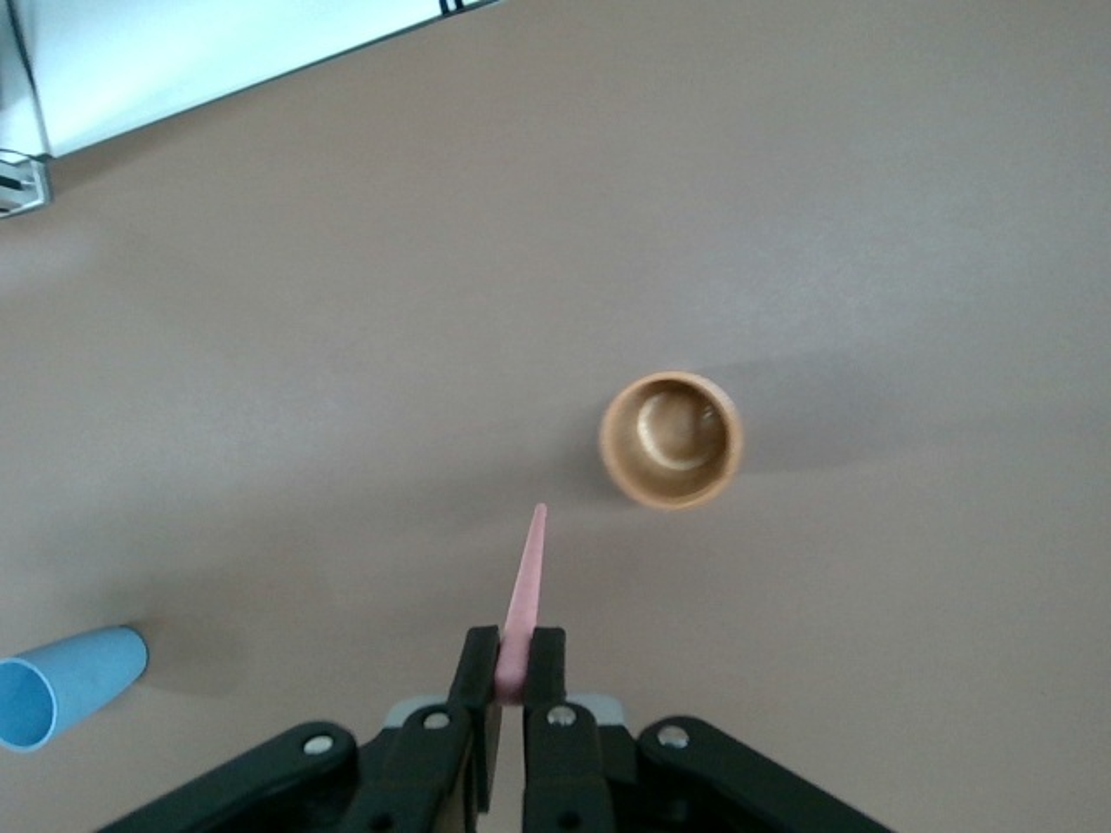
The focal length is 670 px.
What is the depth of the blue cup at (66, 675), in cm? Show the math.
Actual size ≈ 6.8 cm
Endpoints: (56, 643), (81, 719)
Size in the image = √((81 - 56)² + (719 - 643)²) = 80 px
Distance from the camera = focal length · actual size / size in the image = 670 · 6.8 / 80 = 57.0 cm
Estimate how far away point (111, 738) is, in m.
0.661
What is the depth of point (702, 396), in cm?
49.5
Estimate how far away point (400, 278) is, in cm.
56.0
